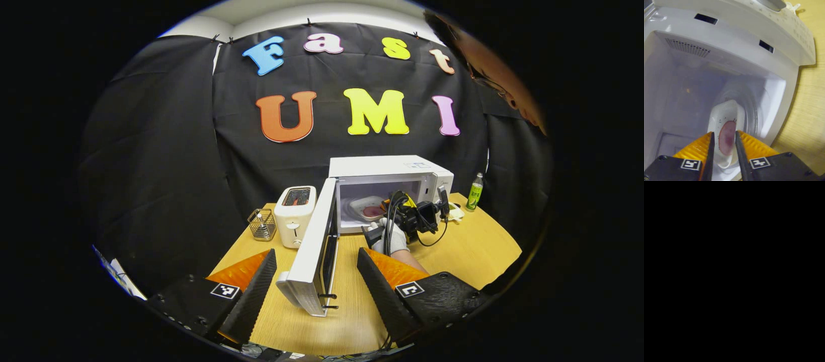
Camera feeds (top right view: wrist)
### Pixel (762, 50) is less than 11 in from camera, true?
Yes.

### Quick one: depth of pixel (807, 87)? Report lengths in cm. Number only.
15

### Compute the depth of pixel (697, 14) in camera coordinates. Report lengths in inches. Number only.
3

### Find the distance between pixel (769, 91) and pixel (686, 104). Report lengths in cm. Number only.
32

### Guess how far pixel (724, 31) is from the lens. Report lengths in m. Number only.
0.09

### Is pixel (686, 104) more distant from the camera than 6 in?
Yes.

